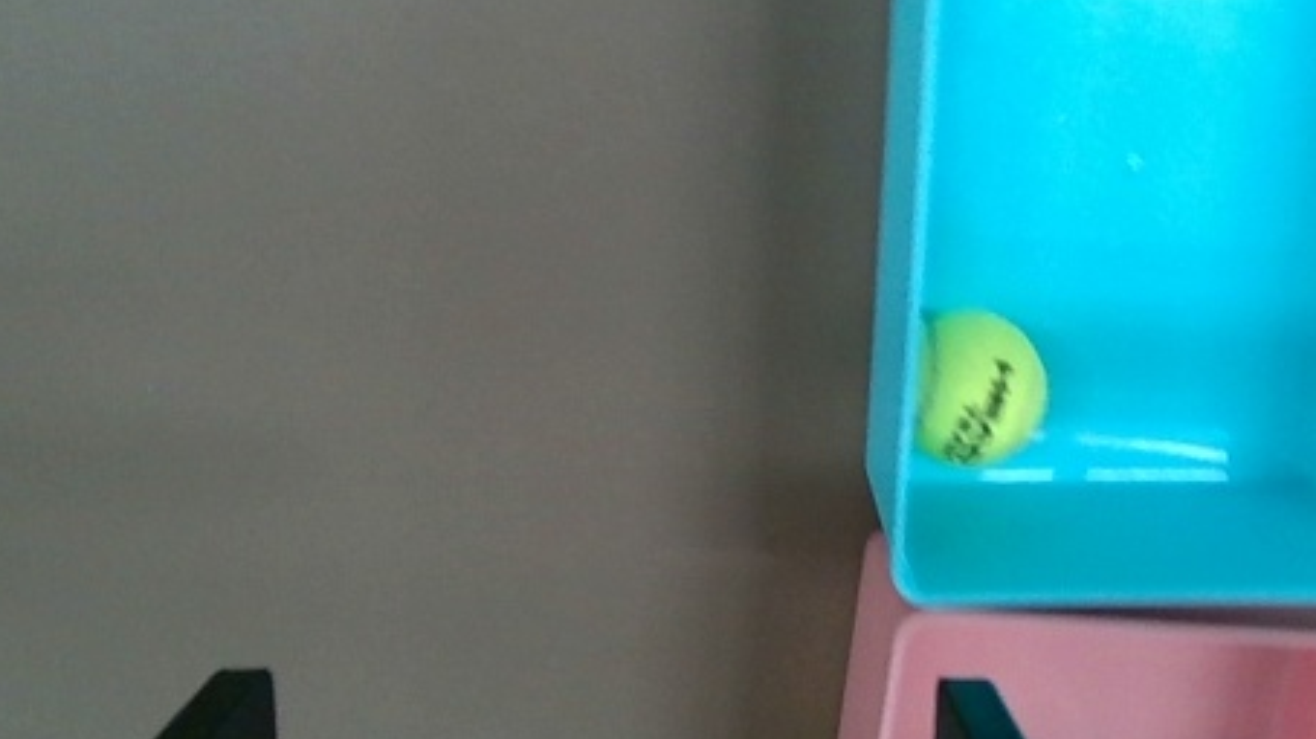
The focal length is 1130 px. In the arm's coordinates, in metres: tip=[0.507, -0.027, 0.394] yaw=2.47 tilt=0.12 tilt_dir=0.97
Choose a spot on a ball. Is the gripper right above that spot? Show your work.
Ball: at (978, 386)
Going straight down, the gripper lands at: (649, 245)
Error right in the picture ≈ 0.137 m
Error up in the picture ≈ -0.050 m
Picture right, in the arm's axes = (cos(yaw), sin(yaw)) = (cos(2.47), sin(2.47)) = (-0.783, 0.622)
Picture up, in the arm's axes = (-sin(yaw), cos(yaw)) = (-0.622, -0.783)
Move = error right × picture right + error up × picture up = 0.137 × (-0.783, 0.622) + (-0.050) × (-0.622, -0.783) = (-0.076, 0.124) m
New position = tip + move = (0.507, -0.027) + (-0.076, 0.124) = (0.431, 0.097) m
Length of the move = √((-0.076)² + 0.124²) = 0.145 m
Lined up (within 0.02 m)? 0.145 ≥ 0.02, so no
